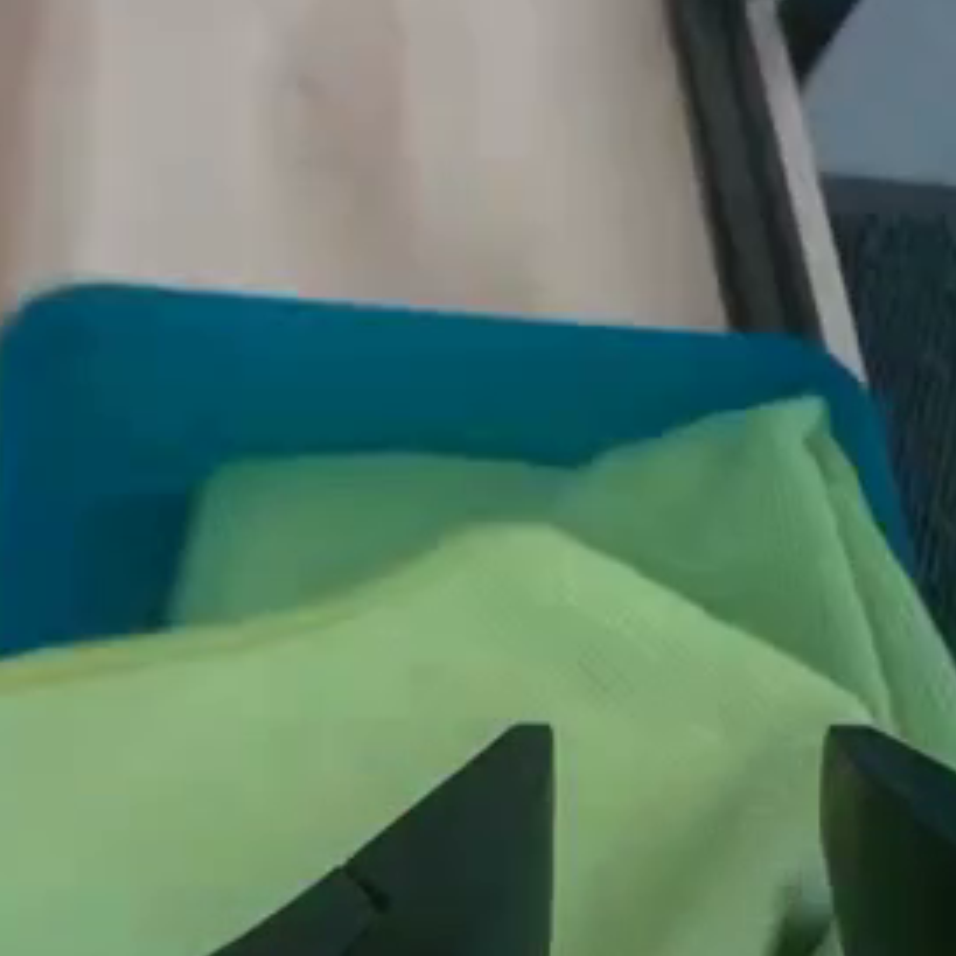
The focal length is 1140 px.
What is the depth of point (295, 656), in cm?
19.9
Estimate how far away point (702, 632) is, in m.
0.22
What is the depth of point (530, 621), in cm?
21.5
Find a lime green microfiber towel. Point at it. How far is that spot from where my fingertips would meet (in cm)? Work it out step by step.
Where the fingertips would meet: pixel (694, 764), depth ≈ 10.9 cm
Lime green microfiber towel: pixel (723, 506), depth ≈ 25.2 cm
Ahead = object depth - fingertip depth = 25.2 - 10.9 = 14.3 cm
Right of the fingertips ≈ 2.0 cm
Down from the fingertips ≈ -3.3 cm
Straight-line distance = sqrt(ahead^2 + right^2 + down^2) = sqrt(14.3^2 + 2.0^2 + (-3.3)^2) = 14.8 cm
